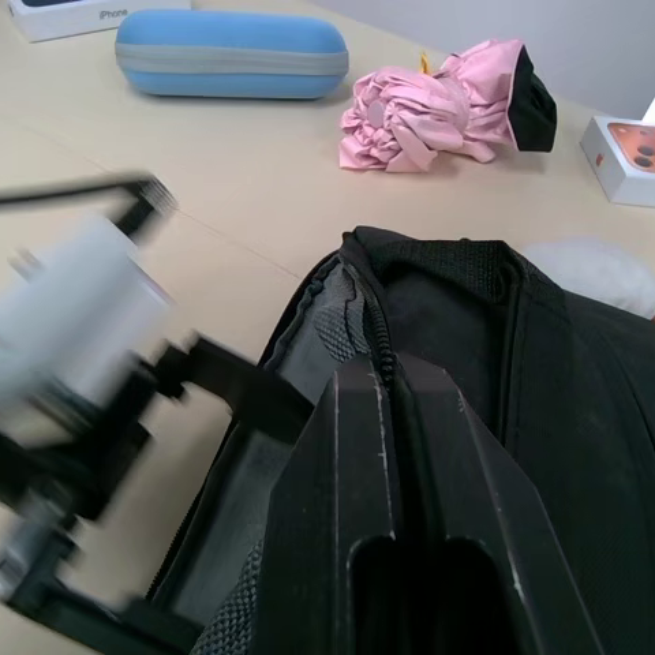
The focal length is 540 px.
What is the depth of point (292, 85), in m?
0.455
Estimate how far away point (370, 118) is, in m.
0.397
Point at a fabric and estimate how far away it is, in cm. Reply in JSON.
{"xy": [408, 115], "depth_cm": 38.7}
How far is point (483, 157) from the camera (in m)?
0.429
